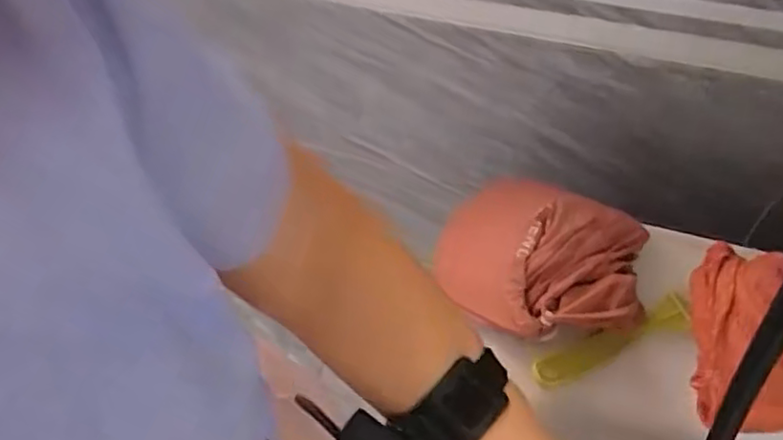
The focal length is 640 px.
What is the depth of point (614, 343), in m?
0.54
